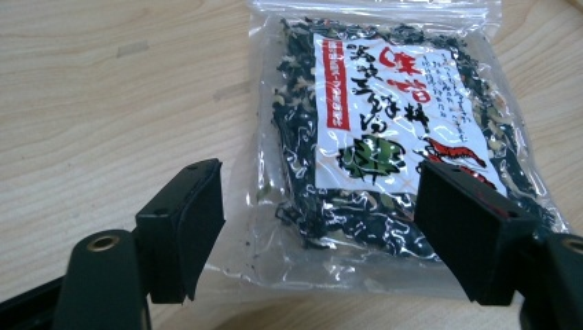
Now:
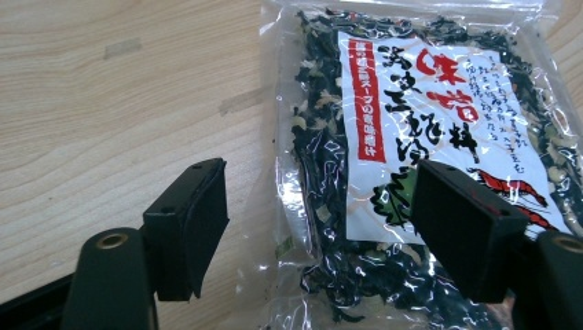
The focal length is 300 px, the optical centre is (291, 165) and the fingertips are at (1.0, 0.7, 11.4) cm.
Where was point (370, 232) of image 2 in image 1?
[336, 182]
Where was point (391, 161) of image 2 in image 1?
[354, 130]
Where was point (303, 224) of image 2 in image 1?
[279, 173]
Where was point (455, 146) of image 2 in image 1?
[409, 120]
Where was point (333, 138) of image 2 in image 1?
[306, 111]
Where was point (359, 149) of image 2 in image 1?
[328, 120]
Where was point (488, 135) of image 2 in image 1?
[438, 113]
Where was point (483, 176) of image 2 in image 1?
[432, 143]
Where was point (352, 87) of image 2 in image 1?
[324, 75]
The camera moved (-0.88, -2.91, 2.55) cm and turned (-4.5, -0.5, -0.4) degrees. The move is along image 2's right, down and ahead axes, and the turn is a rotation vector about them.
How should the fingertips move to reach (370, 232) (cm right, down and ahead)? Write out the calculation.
In image 1: (336, 182)
Lens distortion: small
Without the rotation = (336, 182) rotated by (4.5, 0.5, 0.4) degrees = (339, 159)
Parallax in y = 159 - 232 = -73 px
Pixels from centre = 159 - 165 = -6 px
Depth = (focal length · move down - pixels from centre · move ahead) / parallax = (300 · (-2.91) - (-6) · 2.55) / (-73) = (-873 - (-15.3)) / (-73) = -857.7 / (-73) = 11.7 cm
Right of the camera = (x - centre x) · depth / focal length = (370 - 291) · 11.7 / 300 = 3.1 cm
Down from the camera = (y - centre y) · depth / focal length = (232 - 165) · 11.7 / 300 = 2.6 cm
From the fingertips = (right, down, depth) - fingertips = (3.1, 2.6, 11.7) - (1.0, 0.7, 11.4) = (2.1, 1.9, 0.3) cm
Between the fingers? no
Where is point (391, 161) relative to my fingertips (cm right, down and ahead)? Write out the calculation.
In image 1: (354, 130)
Lens distortion: small
Without the rotation = (354, 130) rotated by (4.5, 0.5, 0.4) degrees = (358, 106)
Parallax in y = 106 - 161 = -55 px
Pixels from centre = 106 - 165 = -59 px
Depth = (focal length · move down - pixels from centre · move ahead) / parallax = (300 · (-2.91) - (-59) · 2.55) / (-55) = (-873 - (-150.45)) / (-55) = -722.55 / (-55) = 13.1 cm
Right of the camera = (x - centre x) · depth / focal length = (391 - 291) · 13.1 / 300 = 4.4 cm
Down from the camera = (y - centre y) · depth / focal length = (161 - 165) · 13.1 / 300 = -0.2 cm
From the fingertips = (right, down, depth) - fingertips = (4.4, -0.2, 13.1) - (1.0, 0.7, 11.4) = (3.4, -0.9, 1.7) cm
Between the fingers? no
